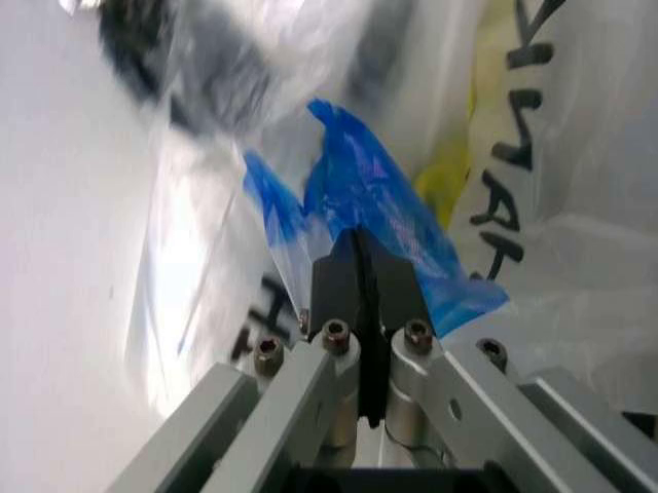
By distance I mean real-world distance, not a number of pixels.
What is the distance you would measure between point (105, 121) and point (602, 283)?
0.363m

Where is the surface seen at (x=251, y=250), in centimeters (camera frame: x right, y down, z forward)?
(-4.9, 0.2, 21.7)

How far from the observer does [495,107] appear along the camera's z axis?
247 mm

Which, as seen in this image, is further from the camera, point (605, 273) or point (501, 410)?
point (605, 273)

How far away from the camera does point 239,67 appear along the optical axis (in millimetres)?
219

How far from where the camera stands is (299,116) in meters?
0.228

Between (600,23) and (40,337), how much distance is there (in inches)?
16.34

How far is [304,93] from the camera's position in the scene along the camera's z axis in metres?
0.230

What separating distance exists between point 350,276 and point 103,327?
0.612ft

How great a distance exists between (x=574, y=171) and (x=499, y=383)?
0.240 meters

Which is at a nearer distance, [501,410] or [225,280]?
[501,410]

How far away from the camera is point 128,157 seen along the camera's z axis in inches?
8.93

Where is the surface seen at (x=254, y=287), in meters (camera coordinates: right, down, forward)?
(-0.047, 0.019, 0.214)

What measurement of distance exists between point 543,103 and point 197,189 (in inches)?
9.86

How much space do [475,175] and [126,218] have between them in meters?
0.249

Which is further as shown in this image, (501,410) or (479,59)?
(479,59)

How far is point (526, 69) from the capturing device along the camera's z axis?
0.799ft

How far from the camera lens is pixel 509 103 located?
0.806ft

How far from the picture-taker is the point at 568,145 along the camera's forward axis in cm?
24.6

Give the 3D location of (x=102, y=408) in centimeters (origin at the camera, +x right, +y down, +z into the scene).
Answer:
(-14.5, 7.8, 21.2)

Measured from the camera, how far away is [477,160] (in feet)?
0.816
